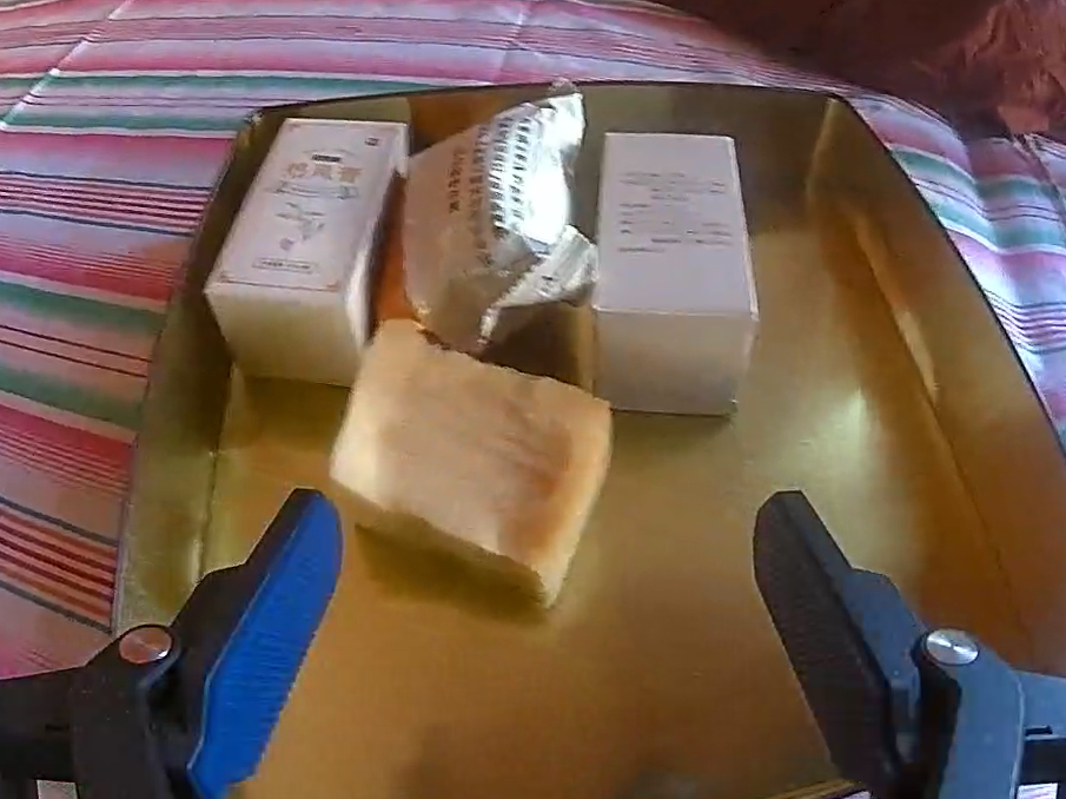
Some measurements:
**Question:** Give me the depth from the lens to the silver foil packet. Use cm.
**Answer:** 21.8 centimeters

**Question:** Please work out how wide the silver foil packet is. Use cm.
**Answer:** 5.6 centimeters

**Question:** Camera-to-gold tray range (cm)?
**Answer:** 18.2 centimeters

